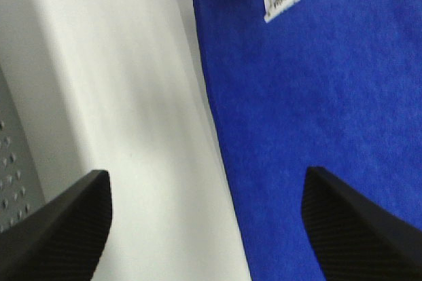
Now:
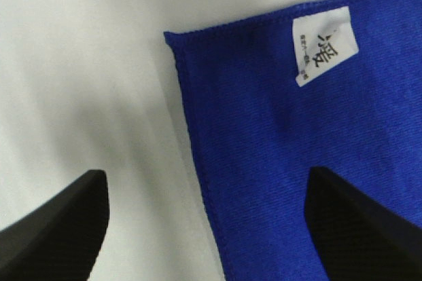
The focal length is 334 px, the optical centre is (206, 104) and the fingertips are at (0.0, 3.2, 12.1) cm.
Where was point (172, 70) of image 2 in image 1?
[191, 9]
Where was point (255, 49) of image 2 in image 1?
[240, 0]
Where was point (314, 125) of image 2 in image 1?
[277, 52]
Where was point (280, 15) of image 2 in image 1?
out of view
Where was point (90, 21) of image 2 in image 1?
out of view
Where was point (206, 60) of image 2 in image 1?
[211, 5]
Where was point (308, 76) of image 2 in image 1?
[271, 14]
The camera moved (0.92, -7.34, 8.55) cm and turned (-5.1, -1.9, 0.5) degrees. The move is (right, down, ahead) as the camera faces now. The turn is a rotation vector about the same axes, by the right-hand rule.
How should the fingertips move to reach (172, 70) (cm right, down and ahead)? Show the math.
Same point in image 1: (191, 9)
Lens distortion: small
With the camera's turn undone = (191, 9) rotated by (5.1, 1.9, -0.5) degrees = (201, -24)
Disparity in y = -24 - 70 = -94 px
Pixels from centre = -24 - 104 = -128 px
Depth = (focal length * move down - pixels from centre * move ahead) / disparity = (334 * (-7.34) - (-128) * 8.55) / (-94) = (-2451.56 - (-1094.4)) / (-94) = -1357.16 / (-94) = 14.4 cm
Right of the camera = (x - centre x) * depth / focal length = (172 - 206) * 14.4 / 334 = -1.5 cm
Down from the camera = (y - centre y) * depth / focal length = (70 - 104) * 14.4 / 334 = -1.5 cm
From the fingertips = (right, down, depth) - fingertips = (-1.5, -1.5, 14.4) - (0.0, 3.2, 12.1) = (-1.5, -4.7, 2.3) cm
Between the fingers? no
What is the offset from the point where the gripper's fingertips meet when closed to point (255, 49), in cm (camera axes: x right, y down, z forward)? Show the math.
Same point in image 1: (240, 0)
Lens distortion: small
With the camera's turn undone = (240, 0) rotated by (5.1, 1.9, -0.5) degrees = (251, -34)
Disparity in y = -34 - 49 = -83 px
Pixels from centre = -34 - 104 = -138 px
Depth = (focal length * move down - pixels from centre * move ahead) / disparity = (334 * (-7.34) - (-138) * 8.55) / (-83) = (-2451.56 - (-1179.9)) / (-83) = -1271.66 / (-83) = 15.3 cm
Right of the camera = (x - centre x) * depth / focal length = (255 - 206) * 15.3 / 334 = 2.2 cm
Down from the camera = (y - centre y) * depth / focal length = (49 - 104) * 15.3 / 334 = -2.5 cm
From the fingertips = (right, down, depth) - fingertips = (2.2, -2.5, 15.3) - (0.0, 3.2, 12.1) = (2.2, -5.7, 3.2) cm
Between the fingers? no
